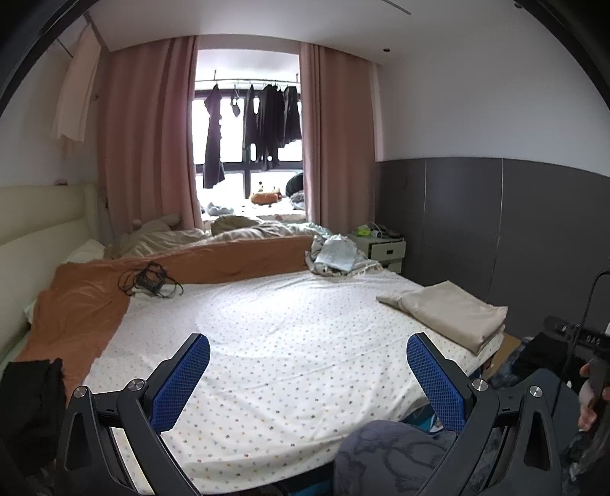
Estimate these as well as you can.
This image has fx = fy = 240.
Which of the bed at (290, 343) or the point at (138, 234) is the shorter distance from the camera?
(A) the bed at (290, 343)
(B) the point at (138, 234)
A
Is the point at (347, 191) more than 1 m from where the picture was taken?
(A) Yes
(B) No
A
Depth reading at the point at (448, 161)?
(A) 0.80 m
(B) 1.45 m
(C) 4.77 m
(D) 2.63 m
B
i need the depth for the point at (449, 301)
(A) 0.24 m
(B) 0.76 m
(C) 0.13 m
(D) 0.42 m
B
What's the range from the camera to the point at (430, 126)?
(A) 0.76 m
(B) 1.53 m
B
